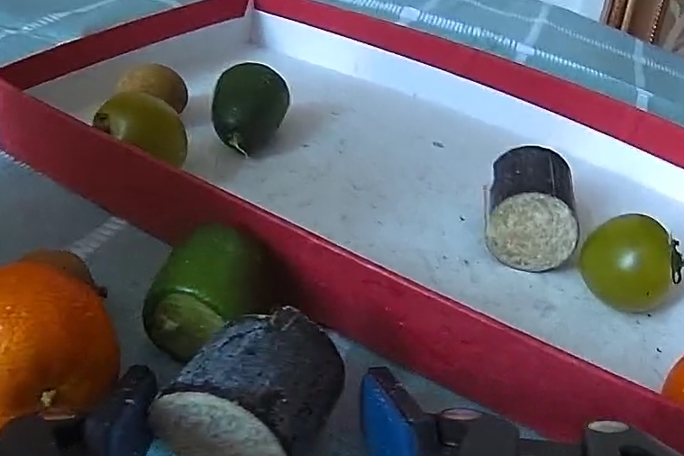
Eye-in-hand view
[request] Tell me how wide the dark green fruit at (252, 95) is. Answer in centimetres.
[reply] 3.0
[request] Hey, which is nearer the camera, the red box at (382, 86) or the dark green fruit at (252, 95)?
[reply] dark green fruit
